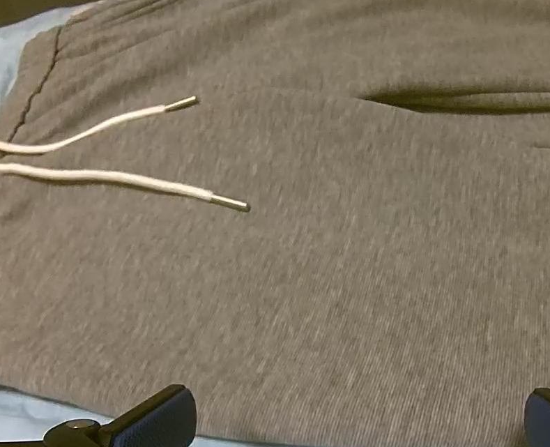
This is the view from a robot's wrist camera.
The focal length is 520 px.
the spot at (348, 129) range from camera ... 0.298m.
the spot at (351, 70) camera depth ... 0.333m.
the spot at (51, 216) depth from viewpoint ... 0.293m.
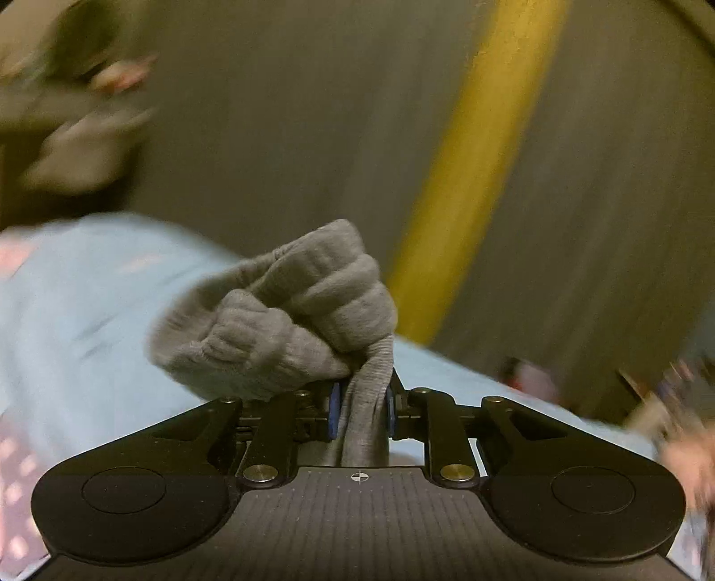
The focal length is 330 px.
the spot at (241, 278) range from camera ... 0.119m.
the spot at (207, 142) camera depth ... 1.198m.
the spot at (611, 300) depth from viewpoint ... 1.187m.
